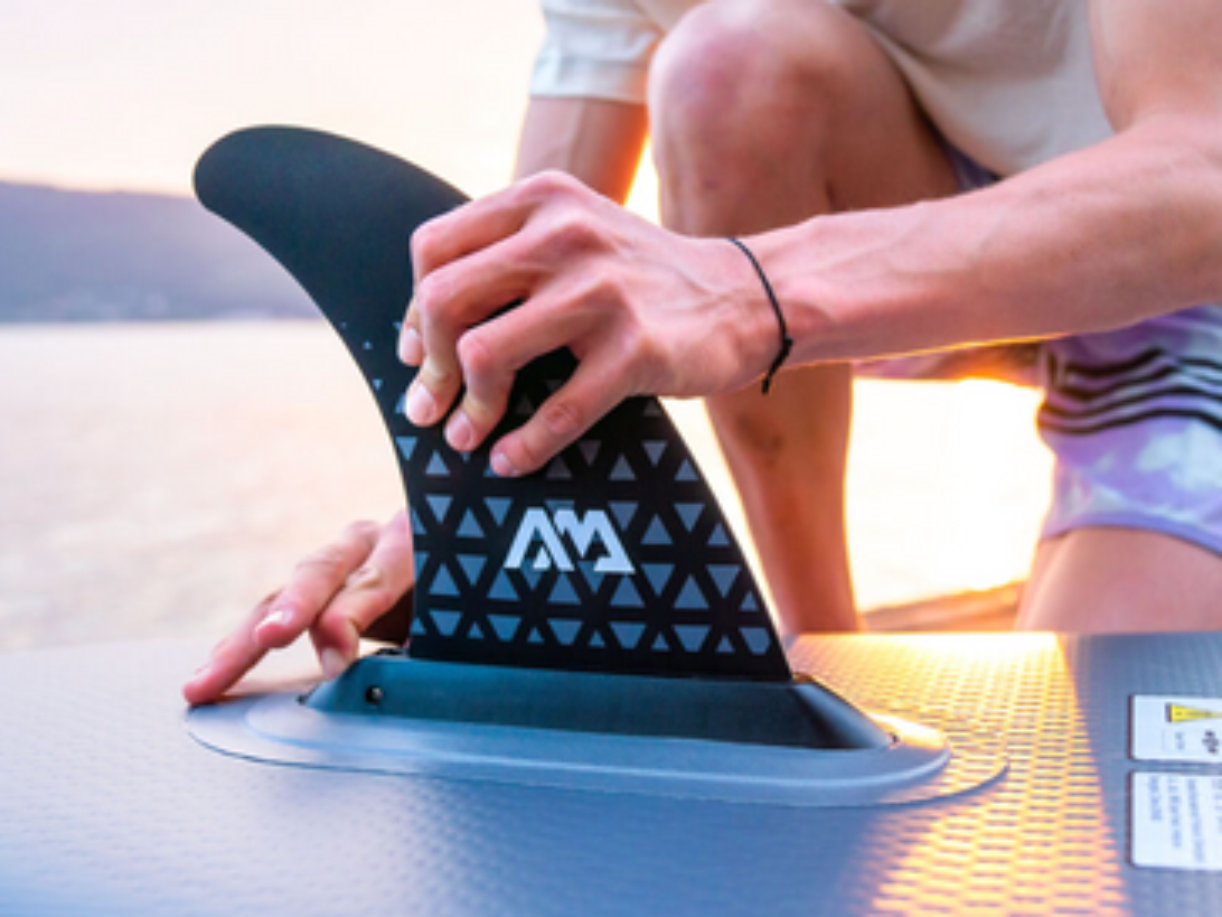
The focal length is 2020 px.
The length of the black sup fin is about 28 cm.
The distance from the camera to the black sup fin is 78 cm.
